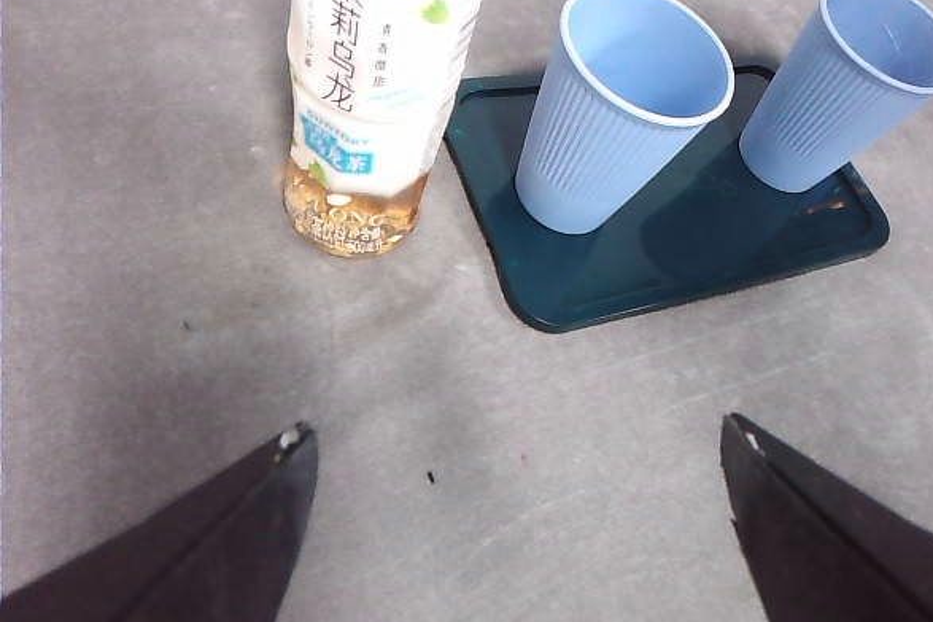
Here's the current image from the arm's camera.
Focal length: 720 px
Q1. Does the cups appear somewhere other than right of the photo's centre?
A1. no

Q2. Would a gripper nudging the tray at <684, 250> straight to the image's closest side edge push it left or right?
A2. right

